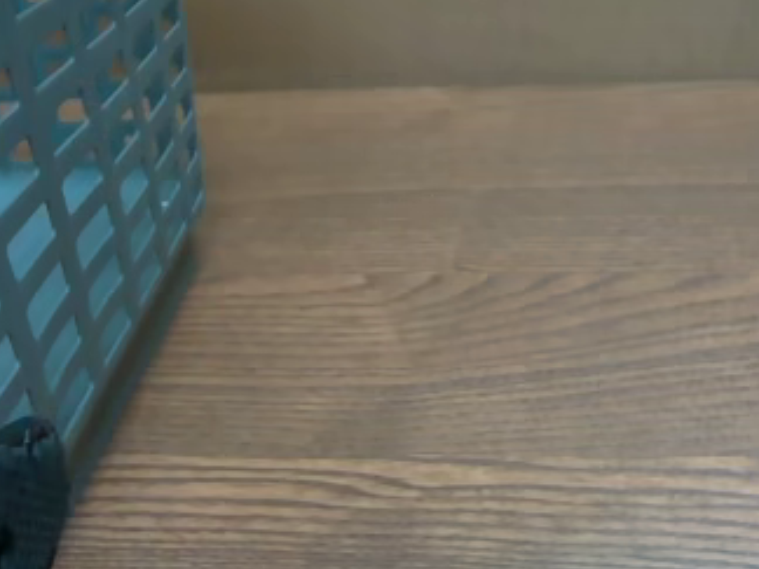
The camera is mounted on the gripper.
find the forward offset of the grey basket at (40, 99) from the fingertips along the tool axis
No need to be exact. Approximately 15 centimetres
Does the grey basket sit on the left-hand side of the gripper in this picture? (yes/no) Yes
